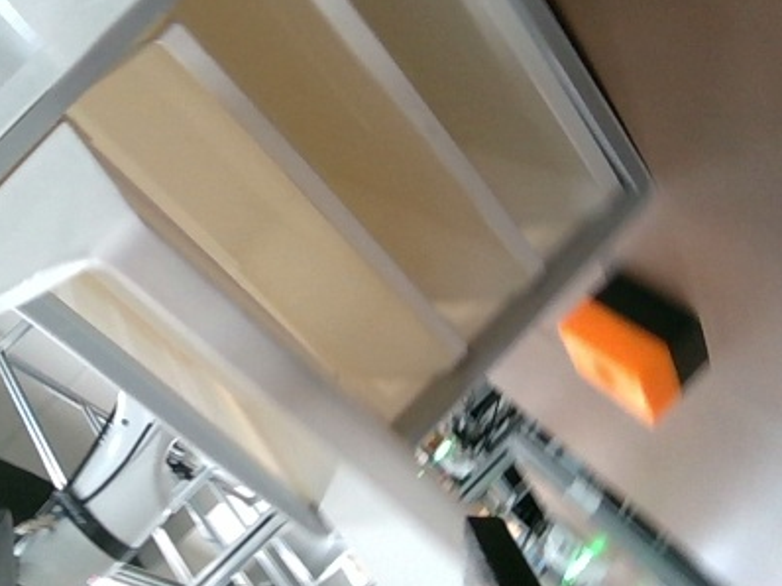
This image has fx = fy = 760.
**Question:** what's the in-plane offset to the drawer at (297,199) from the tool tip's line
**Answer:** Right 2 cm, then up 8 cm.

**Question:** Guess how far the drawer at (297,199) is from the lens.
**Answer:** Approximately 39 cm.

